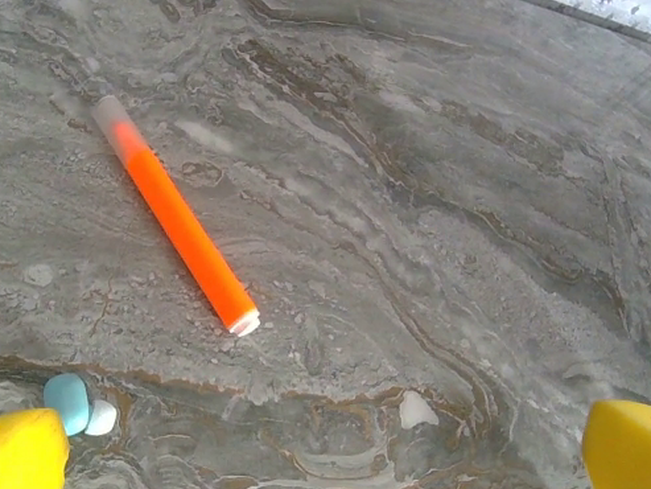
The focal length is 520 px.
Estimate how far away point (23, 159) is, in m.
0.234
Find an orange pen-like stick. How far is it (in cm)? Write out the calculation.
Location: (178, 230)
Edges: (160, 225), (190, 206)
Apparent size = √((190 − 160)² + (225 − 206)²) = 36 px
Physical size ≈ 1.6 cm
Depth = focal length × physical size / apparent size = 520 × 1.6 / 36 = 23.1 cm
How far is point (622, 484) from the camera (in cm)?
8.2
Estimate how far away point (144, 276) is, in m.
0.229
